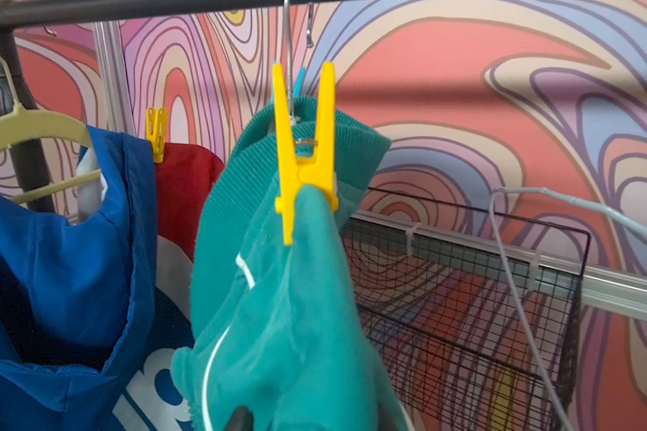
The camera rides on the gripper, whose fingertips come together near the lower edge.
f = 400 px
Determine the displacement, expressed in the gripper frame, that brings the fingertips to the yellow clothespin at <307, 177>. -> 0.1 centimetres to the left, 2.8 centimetres up and 7.6 centimetres forward in the hand's frame.
